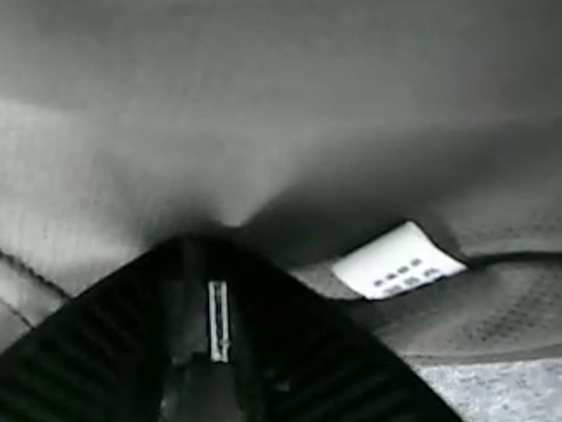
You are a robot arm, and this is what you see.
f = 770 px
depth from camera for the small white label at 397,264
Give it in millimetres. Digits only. 149
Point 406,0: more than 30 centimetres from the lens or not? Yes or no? No
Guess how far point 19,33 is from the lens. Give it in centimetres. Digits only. 11.0
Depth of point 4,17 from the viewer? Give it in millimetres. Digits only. 109
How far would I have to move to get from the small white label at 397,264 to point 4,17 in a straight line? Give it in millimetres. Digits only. 83
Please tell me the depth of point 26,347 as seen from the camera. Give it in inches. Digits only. 4.6
